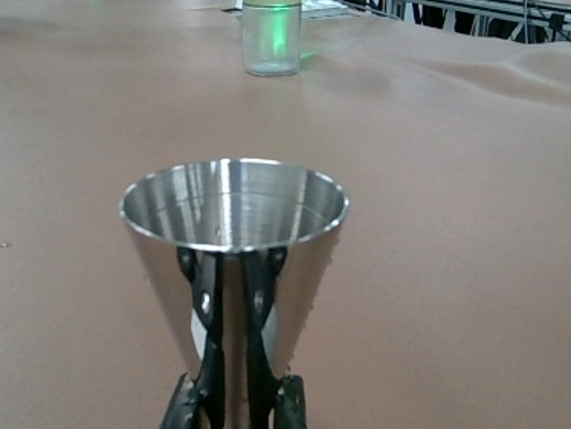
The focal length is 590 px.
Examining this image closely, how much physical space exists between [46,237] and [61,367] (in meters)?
0.123

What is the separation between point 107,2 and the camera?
1397 millimetres

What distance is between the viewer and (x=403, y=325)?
10.94 inches

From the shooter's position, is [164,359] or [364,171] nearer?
[164,359]

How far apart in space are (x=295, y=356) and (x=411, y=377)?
0.049 meters

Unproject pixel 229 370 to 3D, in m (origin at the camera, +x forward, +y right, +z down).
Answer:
(0.128, -0.012, 0.033)

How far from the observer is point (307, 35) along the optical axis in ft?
3.165

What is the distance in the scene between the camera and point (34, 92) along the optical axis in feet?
2.121

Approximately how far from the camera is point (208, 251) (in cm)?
11.2

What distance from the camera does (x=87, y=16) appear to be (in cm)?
118.1

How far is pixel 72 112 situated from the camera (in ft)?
1.889

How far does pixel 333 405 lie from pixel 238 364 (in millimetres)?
117

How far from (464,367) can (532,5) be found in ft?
5.074

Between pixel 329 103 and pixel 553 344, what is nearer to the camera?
pixel 553 344

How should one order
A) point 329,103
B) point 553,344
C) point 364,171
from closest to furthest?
point 553,344 < point 364,171 < point 329,103

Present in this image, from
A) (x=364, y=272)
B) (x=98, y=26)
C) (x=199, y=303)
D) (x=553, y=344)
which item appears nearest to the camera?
(x=199, y=303)

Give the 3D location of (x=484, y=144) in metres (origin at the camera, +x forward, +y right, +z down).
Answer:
(0.502, 0.169, -0.060)

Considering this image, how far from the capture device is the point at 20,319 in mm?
277

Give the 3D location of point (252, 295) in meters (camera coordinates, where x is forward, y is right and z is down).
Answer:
(0.117, -0.006, 0.016)

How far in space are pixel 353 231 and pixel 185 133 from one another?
0.222m

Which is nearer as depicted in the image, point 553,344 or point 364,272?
point 553,344

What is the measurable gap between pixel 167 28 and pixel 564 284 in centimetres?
89.9

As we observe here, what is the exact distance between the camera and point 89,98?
0.623 metres
